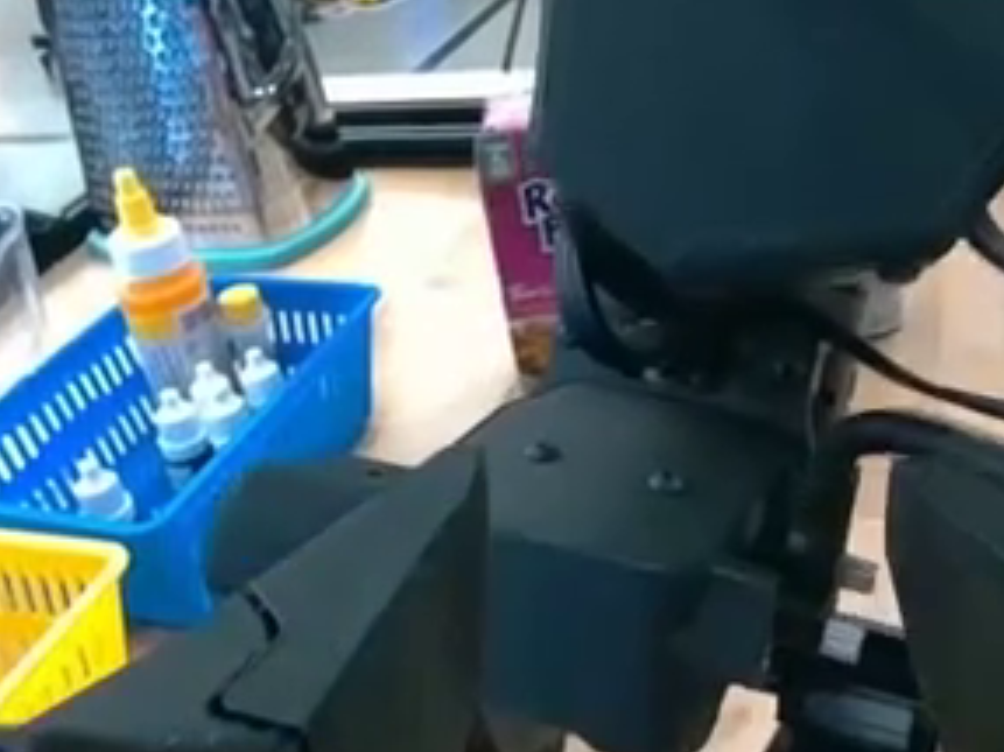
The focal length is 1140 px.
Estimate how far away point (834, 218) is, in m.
0.14
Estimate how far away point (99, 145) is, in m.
0.62
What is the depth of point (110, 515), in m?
0.39
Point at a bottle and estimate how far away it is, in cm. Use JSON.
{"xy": [152, 260], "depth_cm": 41.9}
